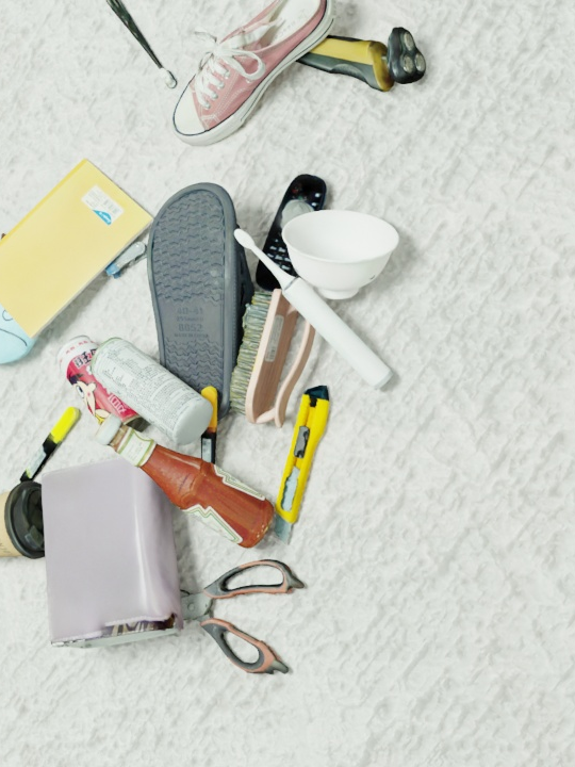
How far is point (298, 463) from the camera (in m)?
1.041
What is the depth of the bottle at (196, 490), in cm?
103.7
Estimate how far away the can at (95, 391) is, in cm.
115.6
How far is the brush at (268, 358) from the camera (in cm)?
105.4
